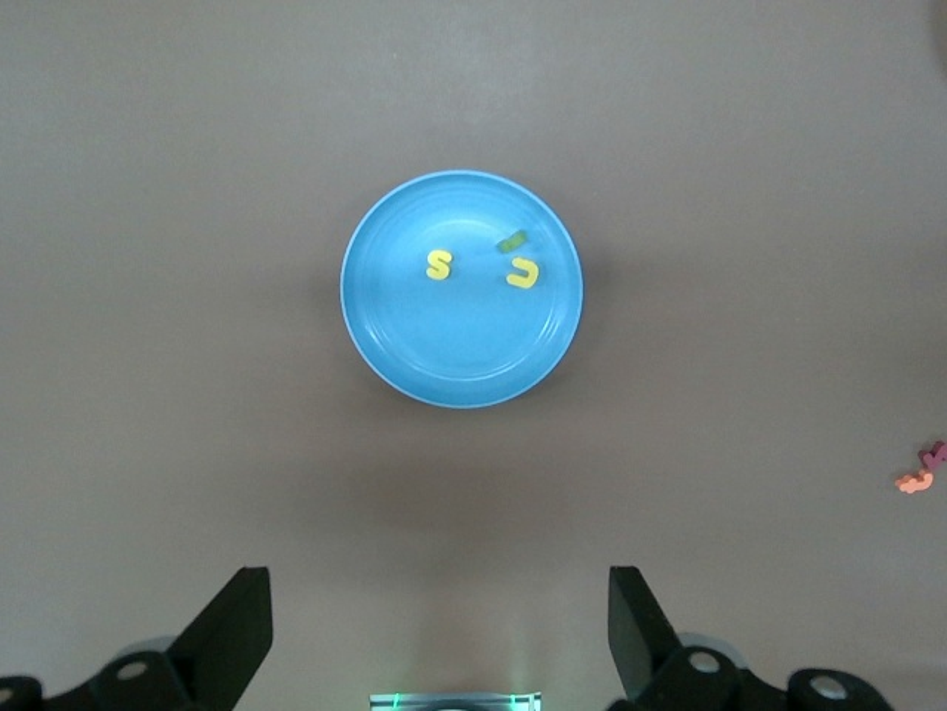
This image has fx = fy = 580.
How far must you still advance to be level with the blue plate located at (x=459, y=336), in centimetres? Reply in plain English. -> The along-axis distance from the fingertips to the blue plate located at (x=459, y=336) works out to 33.9 cm.
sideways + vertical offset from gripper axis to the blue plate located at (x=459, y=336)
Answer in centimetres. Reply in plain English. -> The in-plane displacement from the gripper axis to the blue plate located at (x=459, y=336) amounts to 0.7 cm left and 5.4 cm up.
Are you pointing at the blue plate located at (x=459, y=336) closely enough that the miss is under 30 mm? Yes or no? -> no
